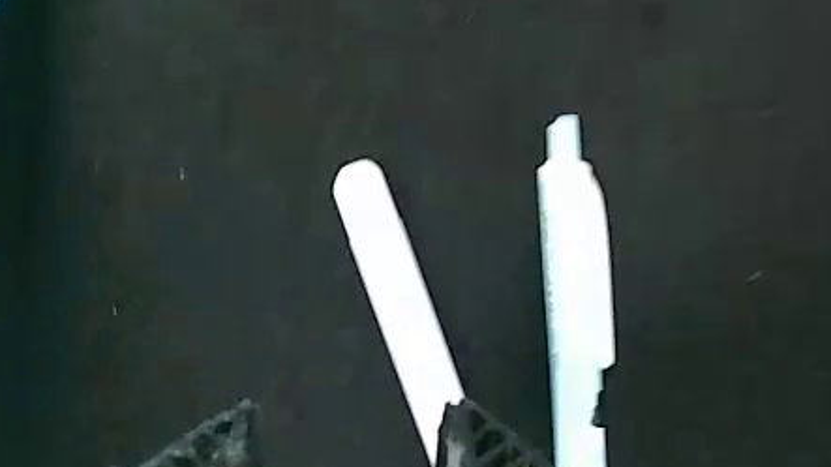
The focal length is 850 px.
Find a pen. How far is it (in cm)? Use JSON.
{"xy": [578, 274], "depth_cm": 20.5}
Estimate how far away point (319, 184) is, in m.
0.20
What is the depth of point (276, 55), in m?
0.20
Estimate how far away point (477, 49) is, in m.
0.21
